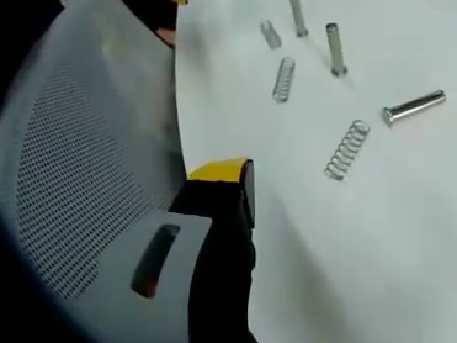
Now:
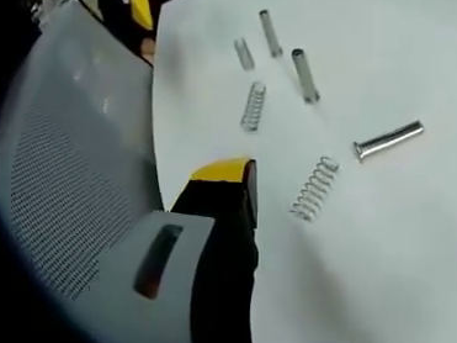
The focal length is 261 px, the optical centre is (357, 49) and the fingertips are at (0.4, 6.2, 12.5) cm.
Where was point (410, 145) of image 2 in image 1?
[435, 112]
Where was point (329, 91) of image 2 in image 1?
[356, 66]
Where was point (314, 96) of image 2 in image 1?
[342, 70]
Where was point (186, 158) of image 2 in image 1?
[212, 134]
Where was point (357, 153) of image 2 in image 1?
[387, 117]
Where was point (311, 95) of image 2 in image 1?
[339, 69]
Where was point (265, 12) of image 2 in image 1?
out of view
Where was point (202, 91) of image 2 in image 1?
[229, 69]
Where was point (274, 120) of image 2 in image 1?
[302, 92]
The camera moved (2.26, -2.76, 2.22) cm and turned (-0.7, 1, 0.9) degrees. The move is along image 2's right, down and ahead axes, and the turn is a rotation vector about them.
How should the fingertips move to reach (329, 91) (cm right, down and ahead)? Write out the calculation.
Match in image 1: (356, 66)
Lens distortion: small
With the camera's turn undone = (356, 66) rotated by (0.7, -1, -0.9) degrees = (352, 63)
Disparity in y = 63 - 91 = -28 px
Pixels from centre = 63 - 49 = 14 px
Depth = (focal length * move down - pixels from centre * move ahead) / disparity = (261 * (-2.76) - 14 * 2.22) / (-28) = (-720.36 - 31.08) / (-28) = -751.44 / (-28) = 26.8 cm
Right of the camera = (x - centre x) * depth / focal length = (329 - 357) * 26.8 / 261 = -2.9 cm
Down from the camera = (y - centre y) * depth / focal length = (91 - 49) * 26.8 / 261 = 4.3 cm
Offset = (right, down, depth) - fingertips = (-2.9, 4.3, 26.8) - (0.4, 6.2, 12.5) = (-3.3, -1.9, 14.3) cm
Between the fingers? no
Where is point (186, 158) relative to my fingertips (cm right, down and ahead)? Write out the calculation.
Match in image 1: (212, 134)
Lens distortion: too large to triangulate
Estimated depth ≈ 20.1 cm
Right of the camera ≈ -16.9 cm
Down from the camera ≈ 10.8 cm
Offset = (right, down, depth) - fingertips = (-16.9, 10.8, 20.1) - (0.4, 6.2, 12.5) = (-17.3, 4.6, 7.6) cm
Between the fingers? no
